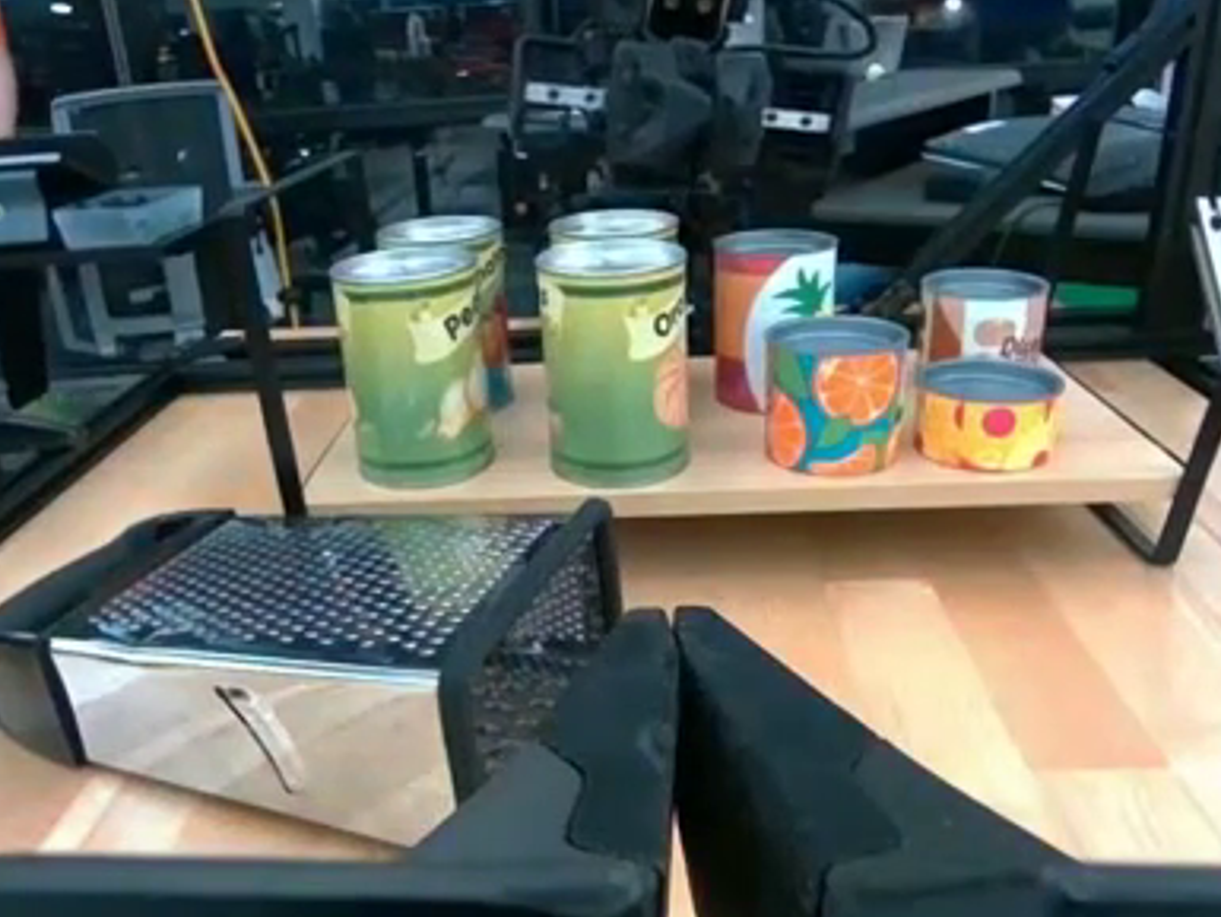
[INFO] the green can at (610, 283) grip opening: 6.1 centimeters
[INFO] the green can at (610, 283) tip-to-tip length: 10.5 centimeters
